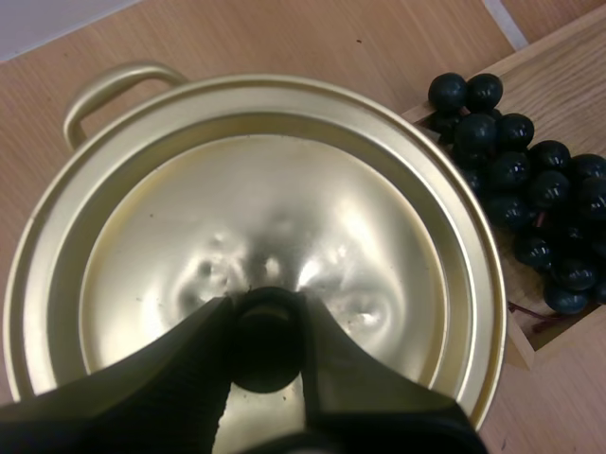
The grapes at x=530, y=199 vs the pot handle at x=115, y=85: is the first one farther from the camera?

yep

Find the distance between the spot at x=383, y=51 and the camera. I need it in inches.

about 9.4 inches

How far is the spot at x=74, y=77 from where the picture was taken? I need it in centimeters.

about 21.8 centimeters

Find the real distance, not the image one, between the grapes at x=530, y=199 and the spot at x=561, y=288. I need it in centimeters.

about 5.5 centimeters

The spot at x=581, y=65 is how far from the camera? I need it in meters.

about 0.243 meters

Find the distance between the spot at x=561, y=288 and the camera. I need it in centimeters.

about 19.9 centimeters

